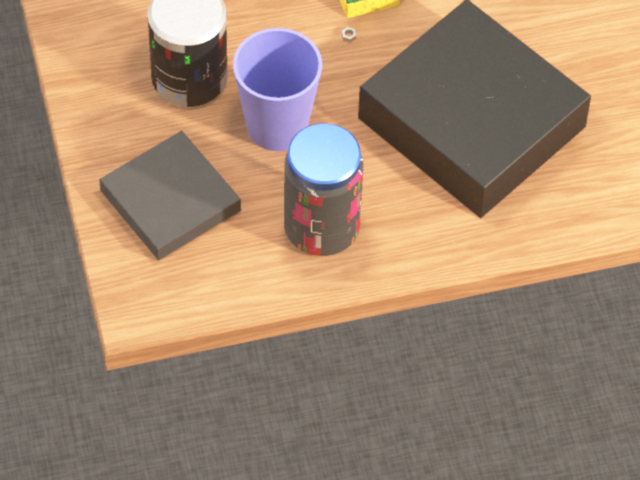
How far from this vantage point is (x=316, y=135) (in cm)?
246.6

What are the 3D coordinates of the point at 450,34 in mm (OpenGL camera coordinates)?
(125, 197, -2618)

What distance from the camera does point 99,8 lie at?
269.5cm

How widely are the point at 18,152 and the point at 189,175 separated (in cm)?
105.7

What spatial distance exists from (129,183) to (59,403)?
0.878 metres

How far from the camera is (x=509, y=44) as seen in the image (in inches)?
102.85

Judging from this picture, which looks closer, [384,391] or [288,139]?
[288,139]

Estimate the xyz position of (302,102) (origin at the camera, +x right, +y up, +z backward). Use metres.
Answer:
(-0.016, 0.128, -2.535)

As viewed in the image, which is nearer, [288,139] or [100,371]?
[288,139]

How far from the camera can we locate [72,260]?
3498mm

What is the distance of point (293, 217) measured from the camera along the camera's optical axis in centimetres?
250.6

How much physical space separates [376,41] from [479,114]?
16.5 centimetres

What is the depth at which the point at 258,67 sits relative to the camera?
2588 millimetres

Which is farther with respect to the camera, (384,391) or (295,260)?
(384,391)

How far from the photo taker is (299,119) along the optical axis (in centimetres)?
256.4

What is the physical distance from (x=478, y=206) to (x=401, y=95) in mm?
129

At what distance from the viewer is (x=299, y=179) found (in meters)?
2.450
